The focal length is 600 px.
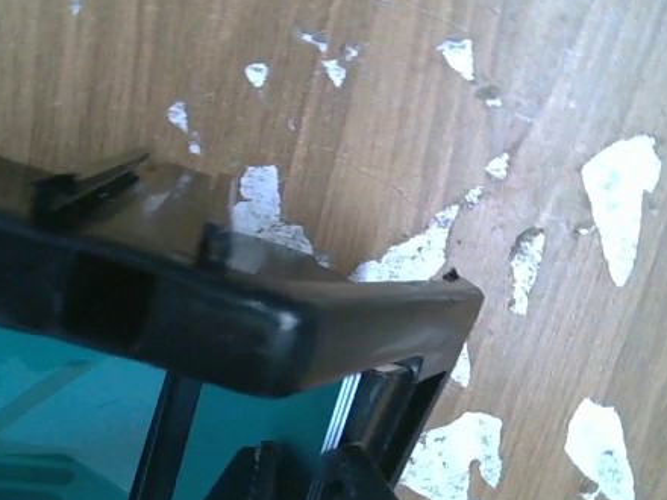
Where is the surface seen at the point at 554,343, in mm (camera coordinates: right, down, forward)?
(53, 23, 146)

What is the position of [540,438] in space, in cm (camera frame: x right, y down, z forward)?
(5.2, 4.8, 15.2)

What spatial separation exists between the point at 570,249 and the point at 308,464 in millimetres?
84

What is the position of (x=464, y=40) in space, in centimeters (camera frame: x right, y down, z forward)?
(2.7, -4.3, 12.6)

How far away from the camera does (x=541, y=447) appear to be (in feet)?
0.50

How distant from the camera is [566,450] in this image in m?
0.15

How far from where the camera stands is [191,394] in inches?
4.92

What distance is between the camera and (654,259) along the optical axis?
5.69 inches

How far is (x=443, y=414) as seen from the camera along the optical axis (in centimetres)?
14.6

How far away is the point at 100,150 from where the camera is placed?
0.12 meters

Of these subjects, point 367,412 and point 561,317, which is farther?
point 561,317

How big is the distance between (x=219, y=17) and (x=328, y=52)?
23 millimetres

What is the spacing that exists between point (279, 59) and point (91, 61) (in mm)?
37

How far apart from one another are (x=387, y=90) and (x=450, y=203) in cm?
2.8

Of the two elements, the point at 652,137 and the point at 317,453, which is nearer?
the point at 317,453

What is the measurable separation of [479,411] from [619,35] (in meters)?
0.09

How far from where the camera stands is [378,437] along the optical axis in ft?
0.31

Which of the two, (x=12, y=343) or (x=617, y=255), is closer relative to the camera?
(x=12, y=343)

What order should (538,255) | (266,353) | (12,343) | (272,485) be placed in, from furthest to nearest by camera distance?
(538,255)
(12,343)
(272,485)
(266,353)

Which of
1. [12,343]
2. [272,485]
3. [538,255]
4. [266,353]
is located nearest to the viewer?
[266,353]

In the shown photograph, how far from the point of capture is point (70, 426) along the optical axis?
0.406 ft

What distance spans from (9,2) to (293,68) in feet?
0.18

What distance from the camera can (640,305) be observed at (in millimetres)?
147
